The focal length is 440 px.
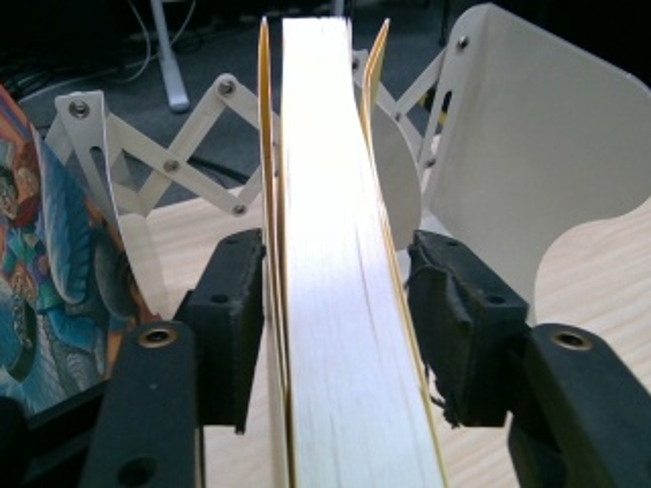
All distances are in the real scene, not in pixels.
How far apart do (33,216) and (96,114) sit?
70mm

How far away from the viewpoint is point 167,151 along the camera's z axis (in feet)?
0.834

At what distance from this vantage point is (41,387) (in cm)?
14.8

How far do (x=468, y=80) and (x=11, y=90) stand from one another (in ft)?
6.169

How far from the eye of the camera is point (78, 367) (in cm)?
17.7

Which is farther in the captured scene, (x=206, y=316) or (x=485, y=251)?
(x=485, y=251)

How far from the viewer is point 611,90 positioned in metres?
0.221

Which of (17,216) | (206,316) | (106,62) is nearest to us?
(206,316)

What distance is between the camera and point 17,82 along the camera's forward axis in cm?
163.1

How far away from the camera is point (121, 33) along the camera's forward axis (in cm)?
174.2

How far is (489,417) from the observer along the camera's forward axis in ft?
0.264

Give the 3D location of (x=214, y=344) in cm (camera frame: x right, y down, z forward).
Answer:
(-1.8, 1.7, 7.2)

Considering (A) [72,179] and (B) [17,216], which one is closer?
(B) [17,216]

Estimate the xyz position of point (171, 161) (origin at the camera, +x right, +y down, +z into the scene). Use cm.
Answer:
(-9.2, -4.9, 25.9)

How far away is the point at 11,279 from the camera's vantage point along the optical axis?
151mm

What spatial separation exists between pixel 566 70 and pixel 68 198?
267 millimetres

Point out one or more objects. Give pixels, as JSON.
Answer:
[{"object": "yellow-covered paperback book", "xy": [328, 295]}]

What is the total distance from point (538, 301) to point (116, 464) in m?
0.342
